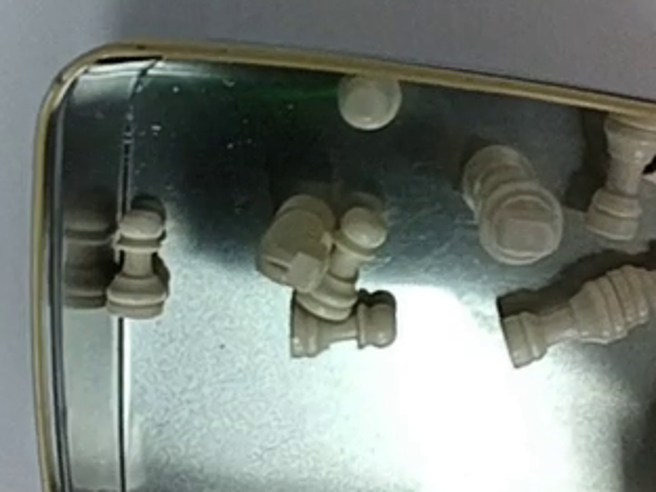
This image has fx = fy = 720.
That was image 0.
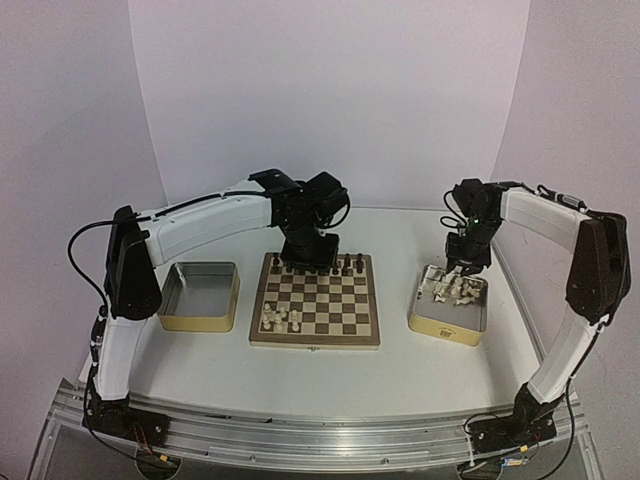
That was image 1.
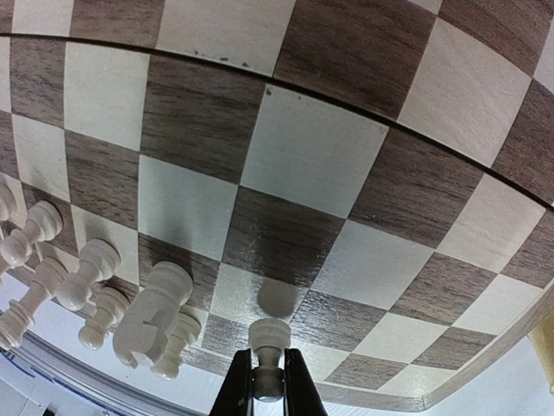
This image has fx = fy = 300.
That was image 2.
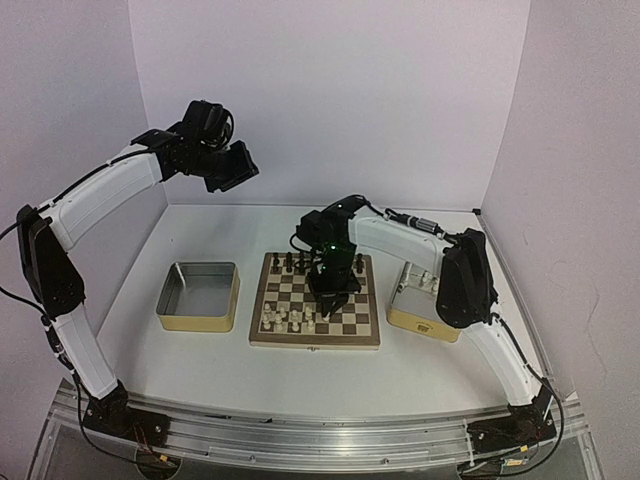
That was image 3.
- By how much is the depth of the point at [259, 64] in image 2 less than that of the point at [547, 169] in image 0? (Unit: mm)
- 116 millimetres
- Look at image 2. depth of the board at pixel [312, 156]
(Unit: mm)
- 74 millimetres
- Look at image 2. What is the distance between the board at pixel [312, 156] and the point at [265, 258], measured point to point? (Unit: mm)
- 36 millimetres
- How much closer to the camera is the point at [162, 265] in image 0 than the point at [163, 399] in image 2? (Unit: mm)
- 48 millimetres
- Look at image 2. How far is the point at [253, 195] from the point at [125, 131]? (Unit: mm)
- 41 millimetres
